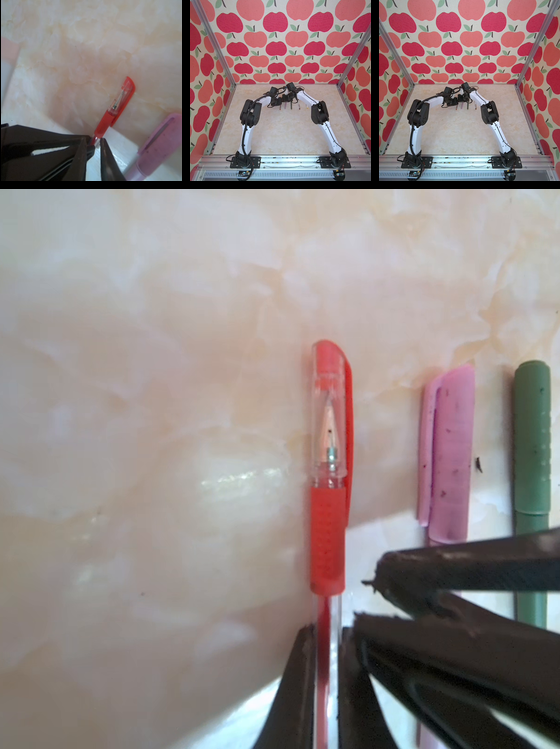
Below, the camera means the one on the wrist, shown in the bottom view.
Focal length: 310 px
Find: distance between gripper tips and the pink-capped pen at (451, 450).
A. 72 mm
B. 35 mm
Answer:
A. 72 mm
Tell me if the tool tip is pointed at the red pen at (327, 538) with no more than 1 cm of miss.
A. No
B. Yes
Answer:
A. No
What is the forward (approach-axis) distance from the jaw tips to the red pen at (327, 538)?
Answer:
12 mm
